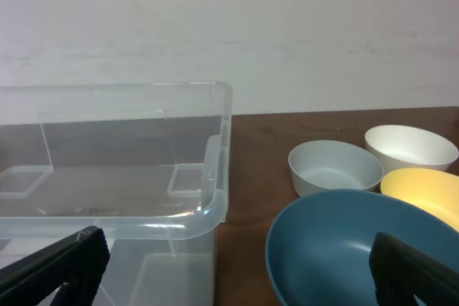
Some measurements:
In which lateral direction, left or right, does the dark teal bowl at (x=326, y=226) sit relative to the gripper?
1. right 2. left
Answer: 1
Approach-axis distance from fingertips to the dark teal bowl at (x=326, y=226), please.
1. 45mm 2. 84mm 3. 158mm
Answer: 3
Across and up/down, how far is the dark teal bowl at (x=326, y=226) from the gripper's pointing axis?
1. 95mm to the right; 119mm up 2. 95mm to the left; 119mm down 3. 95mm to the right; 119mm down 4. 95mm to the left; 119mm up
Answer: 3
